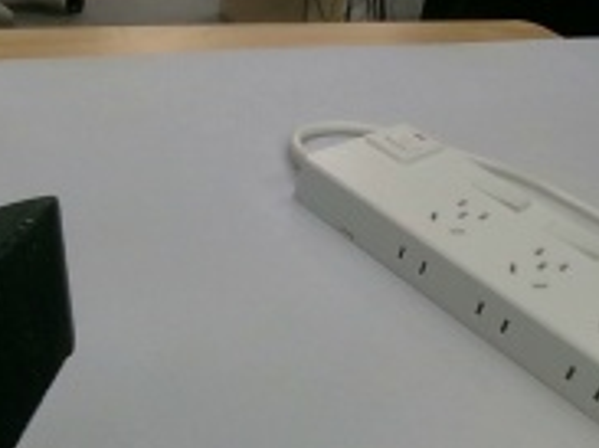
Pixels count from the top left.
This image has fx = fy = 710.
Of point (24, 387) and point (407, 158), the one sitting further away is point (407, 158).
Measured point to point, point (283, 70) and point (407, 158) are 6.3 in apart.
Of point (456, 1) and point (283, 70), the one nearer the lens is point (283, 70).
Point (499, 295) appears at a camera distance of 11.6 in.
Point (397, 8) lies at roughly 73.8 in from the camera.
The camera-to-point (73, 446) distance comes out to 8.9 in.
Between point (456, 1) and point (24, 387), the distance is 63.0 in.
